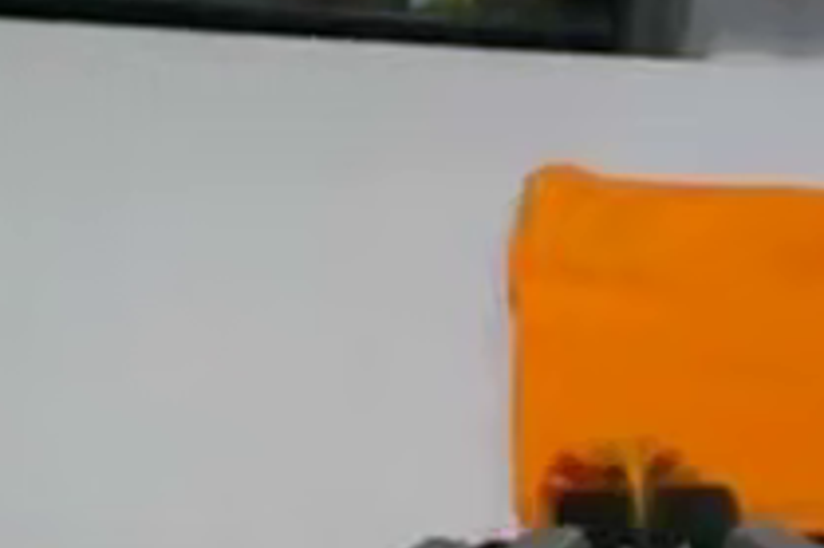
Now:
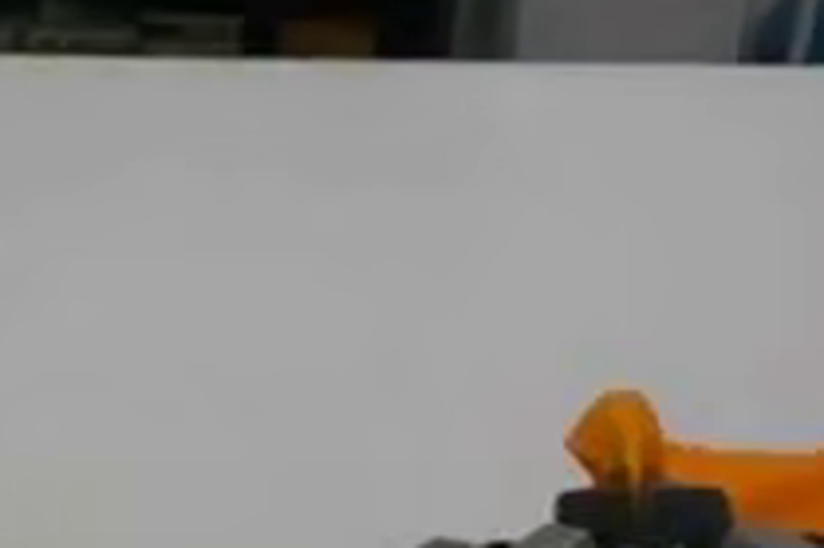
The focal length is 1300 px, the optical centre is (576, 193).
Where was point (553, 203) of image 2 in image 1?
[673, 162]
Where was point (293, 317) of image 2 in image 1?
[437, 226]
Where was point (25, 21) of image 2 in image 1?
hidden
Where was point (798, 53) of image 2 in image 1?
out of view
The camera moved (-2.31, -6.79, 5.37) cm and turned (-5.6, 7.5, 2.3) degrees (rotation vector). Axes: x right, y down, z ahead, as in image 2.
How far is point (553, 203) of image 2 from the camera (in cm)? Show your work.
Same point in image 1: (673, 162)
Lens distortion: small
Without the rotation = (673, 162) rotated by (5.6, -7.5, -2.3) degrees = (499, 34)
Parallax in y = 34 - 203 = -169 px
Pixels from centre = 34 - 193 = -159 px
Depth = (focal length * move down - pixels from centre * move ahead) / parallax = (1300 * (-6.79) - (-159) * 5.37) / (-169) = (-8827 - (-853.83)) / (-169) = -7973.17 / (-169) = 47.2 cm
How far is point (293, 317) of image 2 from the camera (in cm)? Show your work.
Same point in image 1: (437, 226)
Lens distortion: small
Without the rotation = (437, 226) rotated by (5.6, -7.5, -2.3) degrees = (260, 107)
Parallax in y = 107 - 317 = -210 px
Pixels from centre = 107 - 193 = -86 px
Depth = (focal length * move down - pixels from centre * move ahead) / parallax = (1300 * (-6.79) - (-86) * 5.37) / (-210) = (-8827 - (-461.82)) / (-210) = -8365.18 / (-210) = 39.8 cm
